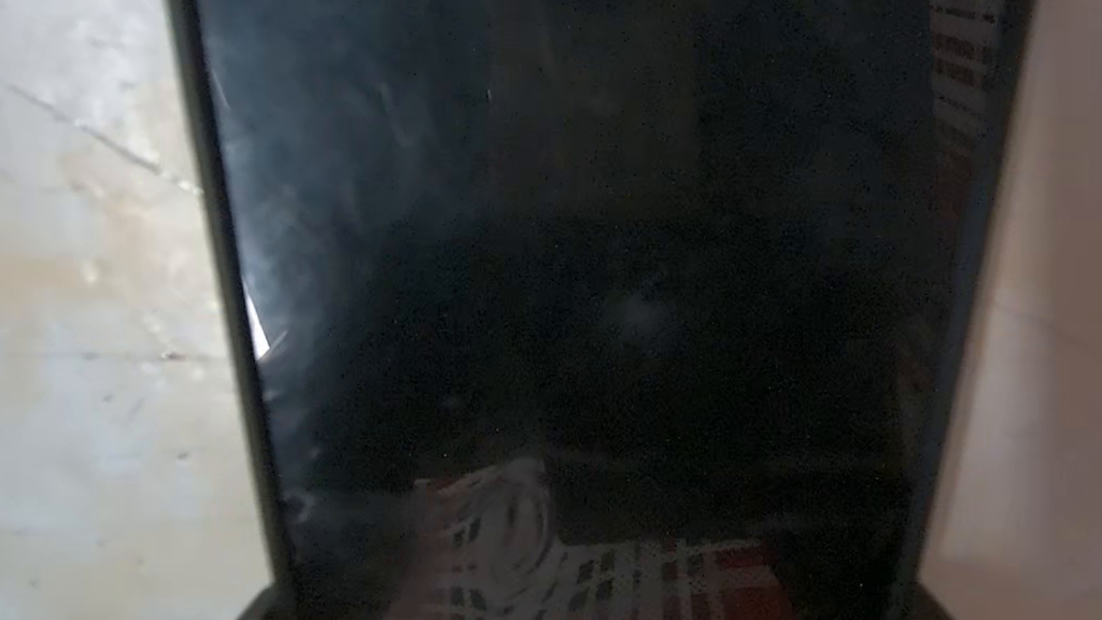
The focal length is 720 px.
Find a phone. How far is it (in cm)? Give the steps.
Position in the image: (669, 422)
Edge pixels: (220, 261), (978, 261)
Apparent span = 978 − 220 = 758 px
True span ≈ 8.1 cm
Distance from the camera = focal length × true span ÷ apparent span = 720 × 8.1 ÷ 758 = 7.7 cm
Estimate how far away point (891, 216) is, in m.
0.076
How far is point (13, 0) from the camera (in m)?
0.072
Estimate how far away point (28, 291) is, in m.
0.082
